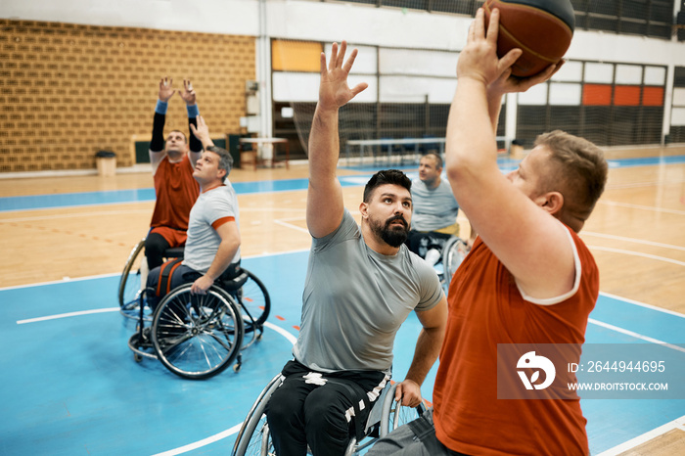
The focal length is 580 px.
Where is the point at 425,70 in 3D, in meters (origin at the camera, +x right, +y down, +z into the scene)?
(2.40, -4.57, 16.72)

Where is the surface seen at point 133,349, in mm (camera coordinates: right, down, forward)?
(-1464, 854, 4031)

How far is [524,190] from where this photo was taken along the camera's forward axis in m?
1.38

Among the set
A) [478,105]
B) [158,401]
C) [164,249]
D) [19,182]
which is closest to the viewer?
[478,105]

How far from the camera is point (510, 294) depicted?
54.1 inches

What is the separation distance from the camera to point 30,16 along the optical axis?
43.6 feet

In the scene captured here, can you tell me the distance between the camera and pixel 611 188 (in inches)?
514

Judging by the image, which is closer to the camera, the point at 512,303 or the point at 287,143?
the point at 512,303

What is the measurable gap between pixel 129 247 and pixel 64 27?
9.07 metres

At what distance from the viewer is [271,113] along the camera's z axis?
16.8m

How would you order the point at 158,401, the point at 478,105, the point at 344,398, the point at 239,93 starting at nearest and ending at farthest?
the point at 478,105 < the point at 344,398 < the point at 158,401 < the point at 239,93

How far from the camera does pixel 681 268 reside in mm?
6516

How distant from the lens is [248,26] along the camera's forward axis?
52.1 ft

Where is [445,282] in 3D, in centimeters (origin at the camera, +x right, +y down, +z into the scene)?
(90, 48, 504)

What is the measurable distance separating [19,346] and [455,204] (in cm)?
385

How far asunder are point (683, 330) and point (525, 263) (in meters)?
4.19

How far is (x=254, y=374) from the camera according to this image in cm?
389

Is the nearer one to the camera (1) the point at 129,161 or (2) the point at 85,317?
(2) the point at 85,317

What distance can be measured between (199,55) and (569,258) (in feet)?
51.1

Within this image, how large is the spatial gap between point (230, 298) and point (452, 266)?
2.18 metres

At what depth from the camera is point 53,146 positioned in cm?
1409

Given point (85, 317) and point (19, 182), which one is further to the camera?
point (19, 182)

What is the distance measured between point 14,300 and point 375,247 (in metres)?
4.30
